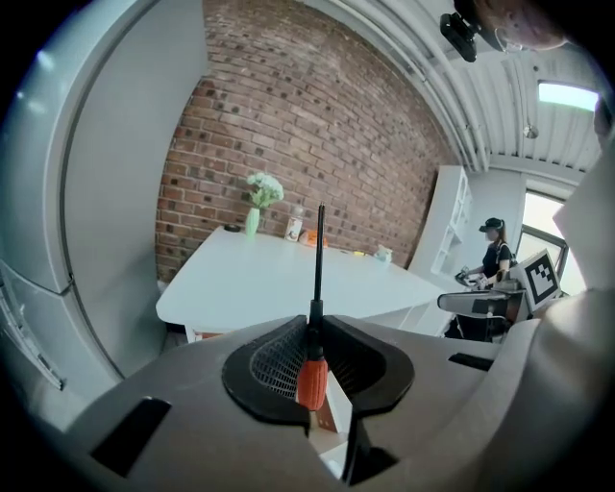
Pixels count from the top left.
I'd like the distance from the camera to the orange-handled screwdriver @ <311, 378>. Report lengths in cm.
~9.6 centimetres
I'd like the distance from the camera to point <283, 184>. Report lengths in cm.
~73.1 centimetres
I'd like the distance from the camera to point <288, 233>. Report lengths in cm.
~73.4 centimetres
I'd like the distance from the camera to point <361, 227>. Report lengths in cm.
~103.5 centimetres
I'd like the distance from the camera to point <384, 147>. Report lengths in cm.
~89.6 centimetres
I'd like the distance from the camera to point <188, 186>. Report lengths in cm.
~54.4 centimetres
